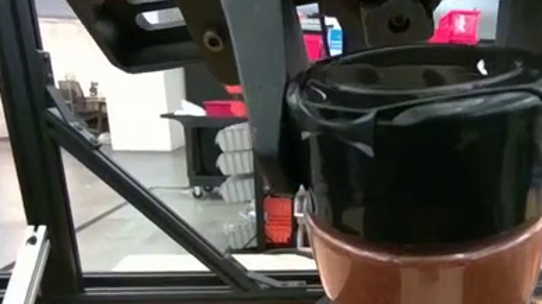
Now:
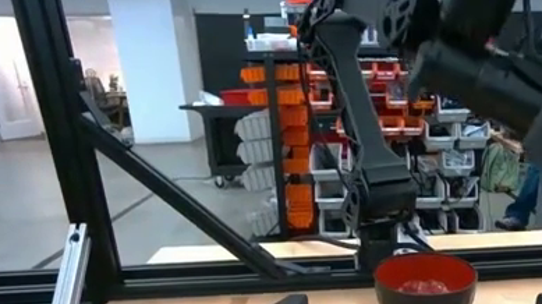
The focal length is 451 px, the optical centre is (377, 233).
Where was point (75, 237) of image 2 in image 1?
[33, 240]
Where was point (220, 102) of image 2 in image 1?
[203, 112]
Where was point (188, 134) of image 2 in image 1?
[169, 143]
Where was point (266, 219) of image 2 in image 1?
[244, 232]
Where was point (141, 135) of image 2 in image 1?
[118, 143]
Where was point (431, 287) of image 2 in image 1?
out of view
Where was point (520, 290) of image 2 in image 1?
out of view
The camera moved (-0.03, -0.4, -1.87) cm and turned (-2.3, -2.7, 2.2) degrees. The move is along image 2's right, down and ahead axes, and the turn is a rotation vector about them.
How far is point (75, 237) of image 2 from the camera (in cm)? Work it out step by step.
Same point in image 1: (33, 240)
Lens distortion: small
Without the rotation = (33, 240) rotated by (2.3, 2.7, -2.2) degrees = (66, 234)
Disparity in x = 66 − 75 = -9 px, too small to triangulate
Estimated depth ≈ 54.8 cm
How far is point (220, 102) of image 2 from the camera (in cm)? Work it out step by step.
Same point in image 1: (203, 112)
Lens distortion: small
Without the rotation = (203, 112) rotated by (2.3, 2.7, -2.2) degrees = (220, 101)
Disparity in y = 101 − 102 = -1 px, too small to triangulate
Estimated depth ≈ 364.0 cm
